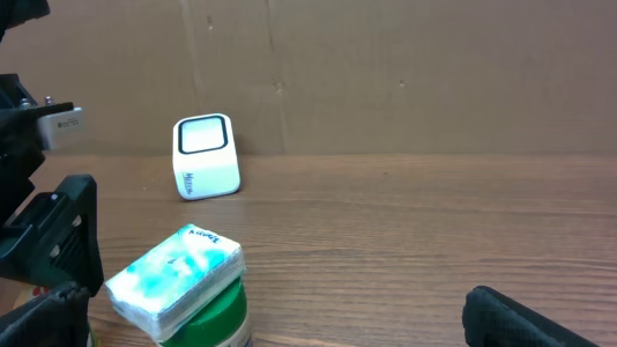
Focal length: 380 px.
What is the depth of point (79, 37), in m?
0.664
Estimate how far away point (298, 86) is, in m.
0.603
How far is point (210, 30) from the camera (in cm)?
59.8
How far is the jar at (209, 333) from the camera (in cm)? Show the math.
Actual span ~ 6.0 cm
Opposite edges: (163, 341), (251, 326)
Apparent span = sqrt((251 - 163)**2 + (341 - 326)**2) = 89 px
Distance from the camera = focal length * actual span / apparent span = 380 * 6.0 / 89 = 25.6 cm
